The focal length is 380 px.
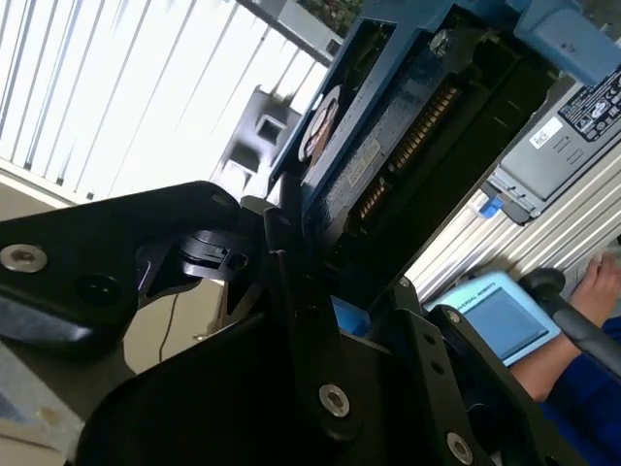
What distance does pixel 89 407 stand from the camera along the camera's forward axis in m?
0.056

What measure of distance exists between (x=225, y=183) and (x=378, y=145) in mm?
429

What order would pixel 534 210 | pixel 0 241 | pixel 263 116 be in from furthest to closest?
1. pixel 263 116
2. pixel 534 210
3. pixel 0 241

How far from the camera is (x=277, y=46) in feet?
1.417

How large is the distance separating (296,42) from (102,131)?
10.39 inches

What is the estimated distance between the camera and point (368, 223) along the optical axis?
104 mm

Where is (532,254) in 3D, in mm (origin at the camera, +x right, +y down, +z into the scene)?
(350, 29, 602)

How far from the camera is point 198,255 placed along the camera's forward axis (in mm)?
100

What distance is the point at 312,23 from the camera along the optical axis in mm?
273

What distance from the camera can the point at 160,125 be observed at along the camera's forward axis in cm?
47.4

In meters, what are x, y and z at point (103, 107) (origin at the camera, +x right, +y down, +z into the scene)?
(-0.251, -0.156, 0.459)

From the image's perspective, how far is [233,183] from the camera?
1.674ft

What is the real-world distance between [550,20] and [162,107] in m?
0.463

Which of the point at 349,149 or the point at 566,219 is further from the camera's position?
the point at 566,219

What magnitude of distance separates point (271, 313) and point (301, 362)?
0.020 meters

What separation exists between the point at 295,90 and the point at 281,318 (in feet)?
1.396

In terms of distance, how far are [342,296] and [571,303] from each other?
899mm

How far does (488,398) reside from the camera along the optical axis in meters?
0.095

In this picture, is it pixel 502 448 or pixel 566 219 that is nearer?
pixel 502 448

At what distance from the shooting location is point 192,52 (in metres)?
0.432

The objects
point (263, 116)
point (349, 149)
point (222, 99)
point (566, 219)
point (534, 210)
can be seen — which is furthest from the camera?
point (566, 219)

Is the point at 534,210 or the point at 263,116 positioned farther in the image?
the point at 263,116

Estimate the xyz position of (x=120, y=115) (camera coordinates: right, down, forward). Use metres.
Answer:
(-0.233, -0.148, 0.465)
